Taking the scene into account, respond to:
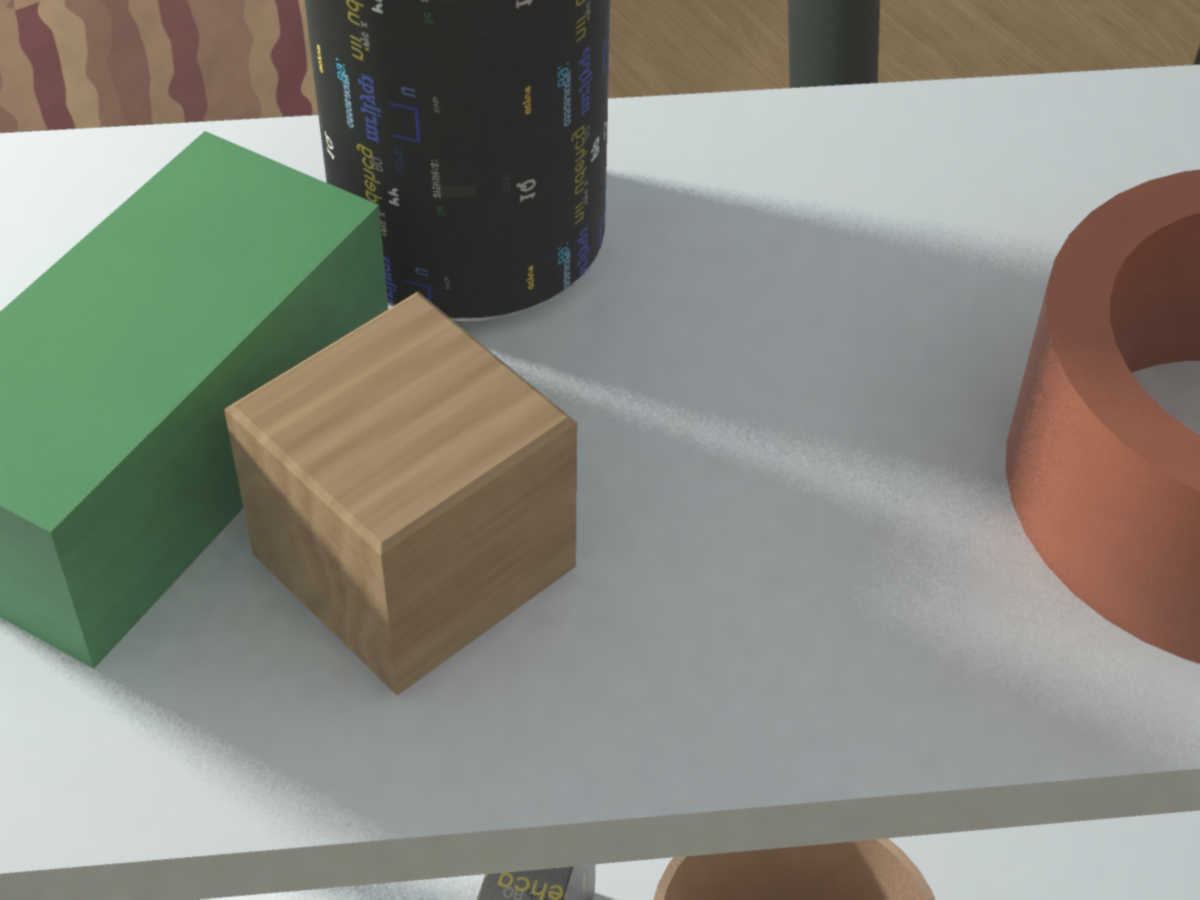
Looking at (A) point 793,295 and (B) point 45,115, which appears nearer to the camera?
(A) point 793,295

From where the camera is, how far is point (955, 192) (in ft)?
1.611

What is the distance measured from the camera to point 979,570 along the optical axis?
413 millimetres

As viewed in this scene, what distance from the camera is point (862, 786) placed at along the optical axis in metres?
0.378

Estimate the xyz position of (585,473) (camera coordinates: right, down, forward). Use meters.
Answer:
(-0.003, 0.005, 0.429)

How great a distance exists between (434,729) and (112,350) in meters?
0.099

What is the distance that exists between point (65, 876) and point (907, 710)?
166 millimetres

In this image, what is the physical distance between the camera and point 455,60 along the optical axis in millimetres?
396

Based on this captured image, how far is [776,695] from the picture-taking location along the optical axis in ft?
1.284

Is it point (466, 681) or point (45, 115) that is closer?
point (466, 681)

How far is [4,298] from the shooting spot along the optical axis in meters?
0.462

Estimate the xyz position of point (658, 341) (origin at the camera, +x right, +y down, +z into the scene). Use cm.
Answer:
(1.4, -2.5, 45.5)

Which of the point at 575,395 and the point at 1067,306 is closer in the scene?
the point at 1067,306

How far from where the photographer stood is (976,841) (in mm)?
705

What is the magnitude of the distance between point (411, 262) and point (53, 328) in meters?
0.085

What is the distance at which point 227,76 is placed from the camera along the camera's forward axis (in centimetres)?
166.4

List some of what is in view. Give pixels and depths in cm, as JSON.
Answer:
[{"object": "cube", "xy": [407, 488], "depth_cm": 36.2}]

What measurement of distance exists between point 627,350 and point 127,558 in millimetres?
128
